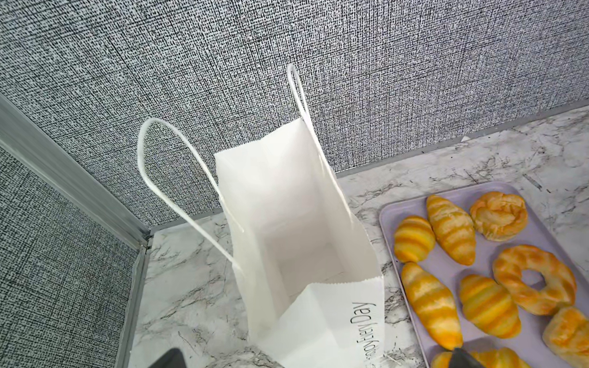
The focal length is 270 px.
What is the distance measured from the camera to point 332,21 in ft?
1.518

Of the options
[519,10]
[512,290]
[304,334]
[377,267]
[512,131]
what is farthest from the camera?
[512,131]

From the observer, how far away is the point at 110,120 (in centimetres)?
50.9

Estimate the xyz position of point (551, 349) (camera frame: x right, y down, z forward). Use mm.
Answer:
(352, 211, 321)

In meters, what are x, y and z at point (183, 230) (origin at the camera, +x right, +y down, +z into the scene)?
(-0.255, 0.104, 0.632)

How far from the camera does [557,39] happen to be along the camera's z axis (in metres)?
0.532

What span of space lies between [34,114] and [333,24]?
509mm

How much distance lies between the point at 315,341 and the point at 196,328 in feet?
1.036

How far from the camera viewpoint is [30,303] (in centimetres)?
42.6

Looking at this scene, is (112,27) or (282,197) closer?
(282,197)

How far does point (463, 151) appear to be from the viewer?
59.0 cm

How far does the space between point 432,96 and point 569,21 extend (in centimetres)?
27.2

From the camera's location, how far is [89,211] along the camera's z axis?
0.585m

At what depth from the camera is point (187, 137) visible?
1.829 feet

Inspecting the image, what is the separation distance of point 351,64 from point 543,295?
0.469 meters

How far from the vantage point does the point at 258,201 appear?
0.387 metres

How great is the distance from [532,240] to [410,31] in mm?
403

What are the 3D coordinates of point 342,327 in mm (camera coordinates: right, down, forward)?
(47, 130, 246)

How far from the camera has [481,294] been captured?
0.358 meters

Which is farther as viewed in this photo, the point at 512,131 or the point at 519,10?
the point at 512,131

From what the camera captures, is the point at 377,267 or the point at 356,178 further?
the point at 356,178

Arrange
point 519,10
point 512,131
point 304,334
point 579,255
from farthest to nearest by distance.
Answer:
1. point 512,131
2. point 519,10
3. point 579,255
4. point 304,334

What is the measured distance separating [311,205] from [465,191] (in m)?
0.329
